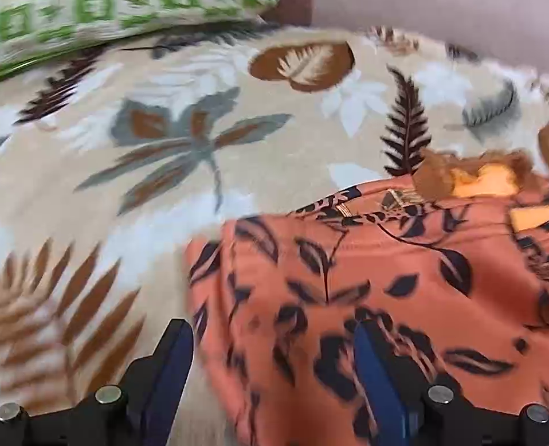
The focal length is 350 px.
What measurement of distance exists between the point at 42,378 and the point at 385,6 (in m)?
0.616

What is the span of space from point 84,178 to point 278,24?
0.362m

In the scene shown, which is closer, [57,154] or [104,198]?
[104,198]

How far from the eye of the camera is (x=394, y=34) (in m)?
0.476

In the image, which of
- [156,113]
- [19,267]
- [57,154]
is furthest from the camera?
[156,113]

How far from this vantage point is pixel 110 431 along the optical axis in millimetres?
63

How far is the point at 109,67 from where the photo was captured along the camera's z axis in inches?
13.03

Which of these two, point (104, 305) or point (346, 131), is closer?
point (104, 305)

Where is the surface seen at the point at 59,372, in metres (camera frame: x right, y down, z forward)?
(-0.113, 0.078, 0.148)

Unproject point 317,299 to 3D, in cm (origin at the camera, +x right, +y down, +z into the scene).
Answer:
(2.1, 3.8, 17.1)

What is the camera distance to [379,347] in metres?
0.096

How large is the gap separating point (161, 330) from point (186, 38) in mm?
343

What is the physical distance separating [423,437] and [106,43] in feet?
1.495

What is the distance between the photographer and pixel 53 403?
136 mm

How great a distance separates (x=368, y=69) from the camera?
38.4 cm

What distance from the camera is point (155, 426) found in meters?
0.071

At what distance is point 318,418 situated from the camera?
0.131 metres

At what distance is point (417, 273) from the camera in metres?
0.189

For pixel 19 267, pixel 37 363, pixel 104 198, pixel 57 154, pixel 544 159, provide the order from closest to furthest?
1. pixel 37 363
2. pixel 19 267
3. pixel 104 198
4. pixel 57 154
5. pixel 544 159

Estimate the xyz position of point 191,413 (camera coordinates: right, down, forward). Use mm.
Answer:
(-40, 91, 148)

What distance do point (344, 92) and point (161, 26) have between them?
0.221 metres

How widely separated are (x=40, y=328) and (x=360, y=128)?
0.296m

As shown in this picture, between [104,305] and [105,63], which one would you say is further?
[105,63]
